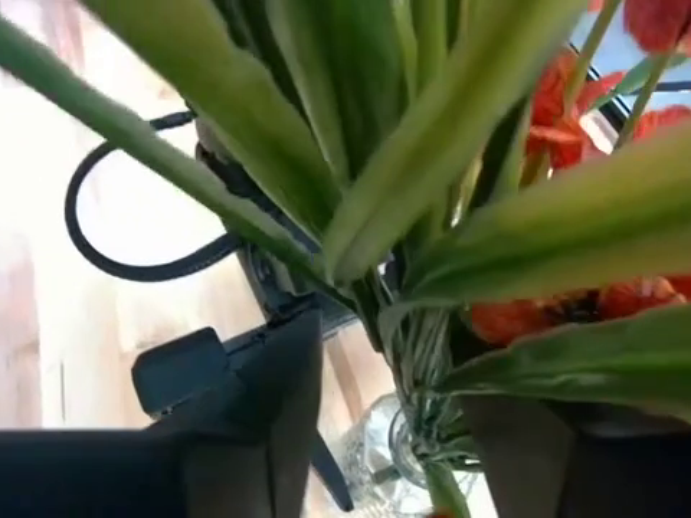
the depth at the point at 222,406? 64 mm
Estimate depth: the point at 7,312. 307 mm
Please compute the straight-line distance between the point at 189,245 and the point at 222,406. 312 mm
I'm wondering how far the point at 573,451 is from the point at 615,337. 18 mm
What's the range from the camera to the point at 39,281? 321 mm
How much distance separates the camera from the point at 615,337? 65 mm
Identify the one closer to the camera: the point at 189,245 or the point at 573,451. the point at 573,451
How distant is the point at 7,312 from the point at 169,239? 112 mm
